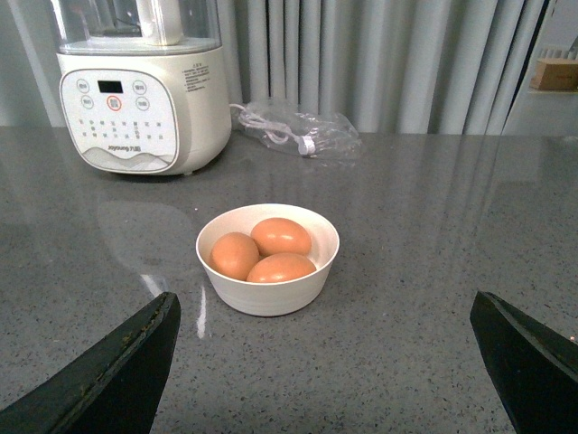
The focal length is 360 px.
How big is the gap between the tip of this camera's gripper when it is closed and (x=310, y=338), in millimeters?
180

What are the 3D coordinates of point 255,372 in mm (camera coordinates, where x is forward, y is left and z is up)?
(244, 23, -103)

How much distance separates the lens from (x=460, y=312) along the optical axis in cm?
29.2

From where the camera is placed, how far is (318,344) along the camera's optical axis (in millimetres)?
264

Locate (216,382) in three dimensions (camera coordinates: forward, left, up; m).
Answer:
(0.237, 0.049, -0.106)

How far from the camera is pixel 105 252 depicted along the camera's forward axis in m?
0.365

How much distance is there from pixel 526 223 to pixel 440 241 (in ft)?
0.391

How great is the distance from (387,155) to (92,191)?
45.6 centimetres

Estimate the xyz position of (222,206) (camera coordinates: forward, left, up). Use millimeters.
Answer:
(448, 83, 19)

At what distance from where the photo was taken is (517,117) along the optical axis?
69.0 centimetres

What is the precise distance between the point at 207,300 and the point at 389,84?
0.572 m

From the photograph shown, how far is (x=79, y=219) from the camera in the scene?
42.2cm

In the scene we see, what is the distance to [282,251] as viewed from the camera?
31.9 cm

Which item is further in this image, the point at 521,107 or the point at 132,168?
the point at 521,107

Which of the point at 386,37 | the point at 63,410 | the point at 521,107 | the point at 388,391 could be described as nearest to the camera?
the point at 63,410

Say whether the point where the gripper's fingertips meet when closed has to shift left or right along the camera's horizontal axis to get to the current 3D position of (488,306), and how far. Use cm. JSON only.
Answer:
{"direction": "right", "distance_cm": 4.5}

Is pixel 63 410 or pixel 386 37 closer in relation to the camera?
pixel 63 410

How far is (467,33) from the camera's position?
24.43 inches

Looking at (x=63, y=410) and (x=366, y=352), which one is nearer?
(x=63, y=410)

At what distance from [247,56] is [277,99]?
9.4cm

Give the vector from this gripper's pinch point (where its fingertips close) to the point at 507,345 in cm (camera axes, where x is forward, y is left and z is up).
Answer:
(-1.4, -4.5, -0.7)

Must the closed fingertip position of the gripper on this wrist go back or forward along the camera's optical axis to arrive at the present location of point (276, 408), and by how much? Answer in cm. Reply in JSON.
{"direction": "forward", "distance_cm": 12.2}

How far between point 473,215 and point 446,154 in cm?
22.1

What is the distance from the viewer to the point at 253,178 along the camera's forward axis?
522 millimetres

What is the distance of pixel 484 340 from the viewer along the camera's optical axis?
9.5 cm

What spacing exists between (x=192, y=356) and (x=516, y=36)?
2.350 ft

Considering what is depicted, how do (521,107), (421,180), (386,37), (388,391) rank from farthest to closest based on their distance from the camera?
(521,107) > (386,37) > (421,180) > (388,391)
